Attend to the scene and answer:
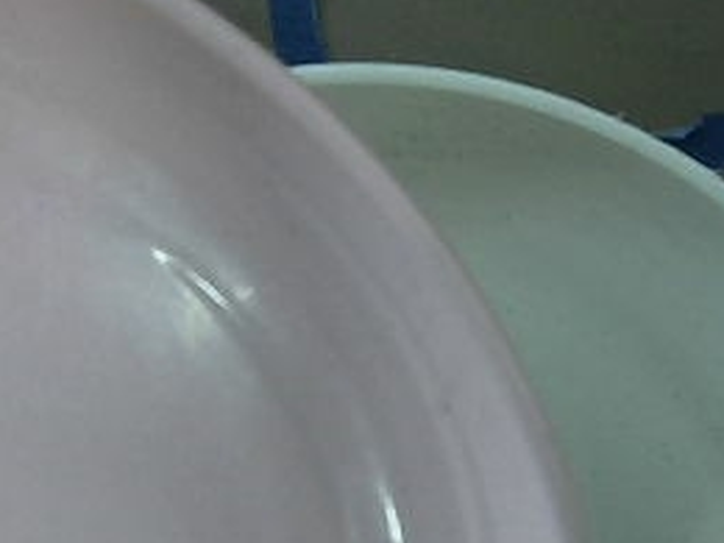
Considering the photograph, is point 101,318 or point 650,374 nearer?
point 101,318

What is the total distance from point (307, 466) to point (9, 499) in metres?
0.043

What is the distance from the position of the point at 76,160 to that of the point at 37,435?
1.57 inches

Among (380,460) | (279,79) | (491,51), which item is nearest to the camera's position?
(279,79)

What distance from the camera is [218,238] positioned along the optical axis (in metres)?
0.170

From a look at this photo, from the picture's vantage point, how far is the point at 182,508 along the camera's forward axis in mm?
183

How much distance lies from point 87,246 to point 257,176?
2.9 centimetres

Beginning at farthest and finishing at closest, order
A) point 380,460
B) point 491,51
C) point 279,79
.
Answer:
point 491,51 → point 380,460 → point 279,79

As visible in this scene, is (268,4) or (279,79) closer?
(279,79)

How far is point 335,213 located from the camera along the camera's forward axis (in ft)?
0.518

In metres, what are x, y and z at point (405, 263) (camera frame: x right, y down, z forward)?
(0.005, -0.001, 0.156)

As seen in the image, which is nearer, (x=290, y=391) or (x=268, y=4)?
(x=290, y=391)

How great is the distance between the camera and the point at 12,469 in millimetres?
187

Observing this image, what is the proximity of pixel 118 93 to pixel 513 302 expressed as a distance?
0.302 feet

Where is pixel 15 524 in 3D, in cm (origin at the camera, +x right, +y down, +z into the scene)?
(-4.9, 3.6, 18.9)

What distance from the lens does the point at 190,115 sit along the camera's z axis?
161 mm

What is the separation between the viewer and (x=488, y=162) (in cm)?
21.3

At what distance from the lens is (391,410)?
0.170 metres

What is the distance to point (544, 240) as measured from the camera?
223 mm

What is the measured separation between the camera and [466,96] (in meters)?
0.201

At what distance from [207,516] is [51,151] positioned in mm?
54

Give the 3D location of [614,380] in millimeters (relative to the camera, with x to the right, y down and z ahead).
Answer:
(46, 20, 231)
